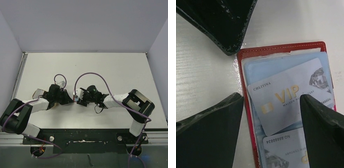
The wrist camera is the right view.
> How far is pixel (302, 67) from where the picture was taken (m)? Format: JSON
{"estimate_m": 0.172}
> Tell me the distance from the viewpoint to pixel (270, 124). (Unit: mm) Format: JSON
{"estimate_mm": 159}
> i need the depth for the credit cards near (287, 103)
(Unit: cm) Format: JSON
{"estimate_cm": 16.4}
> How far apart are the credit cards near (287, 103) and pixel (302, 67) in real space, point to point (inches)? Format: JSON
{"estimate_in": 1.7}
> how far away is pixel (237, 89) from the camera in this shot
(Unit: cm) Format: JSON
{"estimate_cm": 15.9}
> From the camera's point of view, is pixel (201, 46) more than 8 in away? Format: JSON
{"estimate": false}
